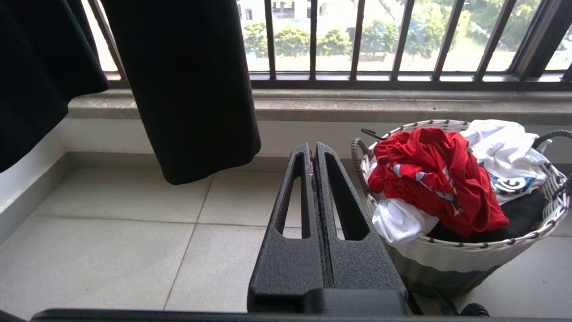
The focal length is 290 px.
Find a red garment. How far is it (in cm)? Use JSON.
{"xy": [427, 172], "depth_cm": 47.6}
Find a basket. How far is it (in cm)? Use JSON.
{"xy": [443, 266], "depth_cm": 53.5}
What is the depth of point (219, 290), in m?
0.75
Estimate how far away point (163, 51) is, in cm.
26.9
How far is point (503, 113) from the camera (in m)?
0.83
